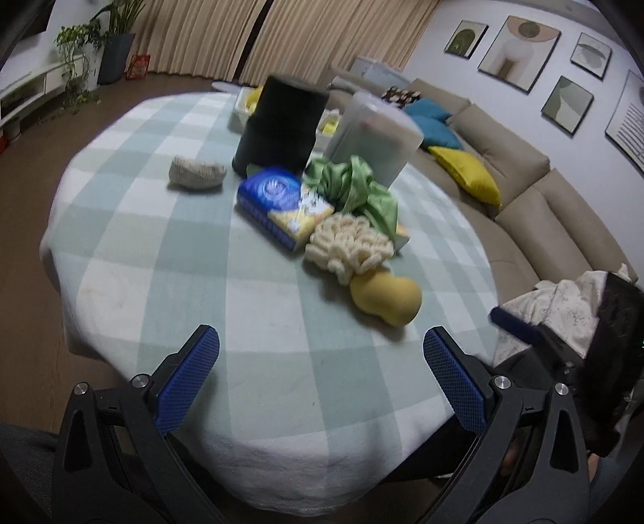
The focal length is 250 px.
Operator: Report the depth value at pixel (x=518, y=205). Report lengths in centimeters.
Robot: approximately 100.9 cm
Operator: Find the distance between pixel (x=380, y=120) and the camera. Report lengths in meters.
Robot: approximately 0.240 m
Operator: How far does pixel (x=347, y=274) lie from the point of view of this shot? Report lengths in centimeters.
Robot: approximately 18.1 cm
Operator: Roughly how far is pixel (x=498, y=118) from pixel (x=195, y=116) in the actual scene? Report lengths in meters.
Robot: approximately 1.967 m
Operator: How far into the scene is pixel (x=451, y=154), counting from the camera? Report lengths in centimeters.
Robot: approximately 109.6 cm
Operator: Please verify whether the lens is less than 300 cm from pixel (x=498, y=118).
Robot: yes
